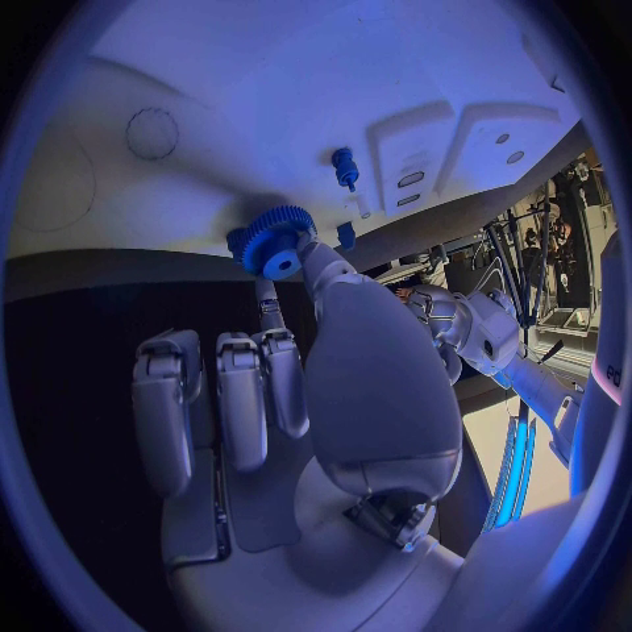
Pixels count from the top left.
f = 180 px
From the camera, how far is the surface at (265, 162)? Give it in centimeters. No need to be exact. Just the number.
8
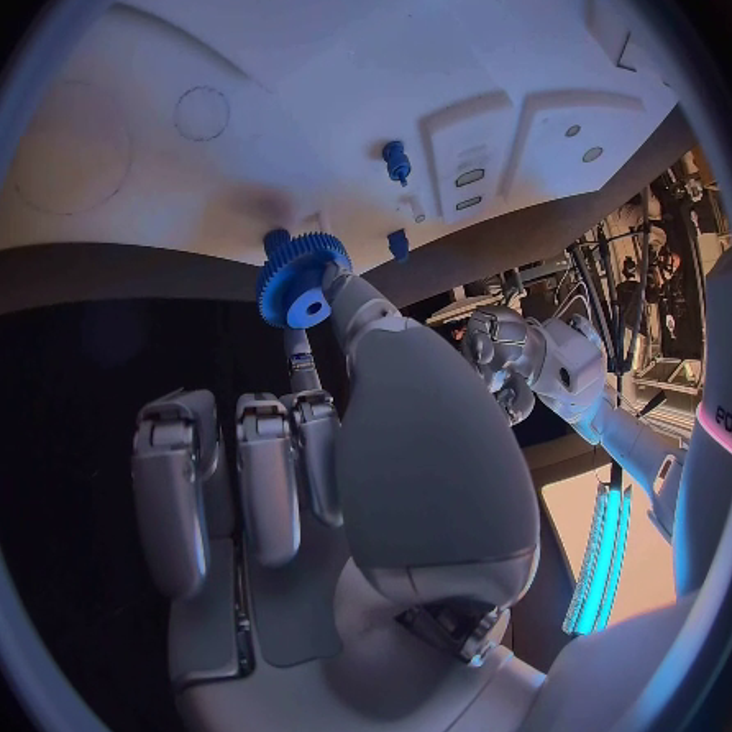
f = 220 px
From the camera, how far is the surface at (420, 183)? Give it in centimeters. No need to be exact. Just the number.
15
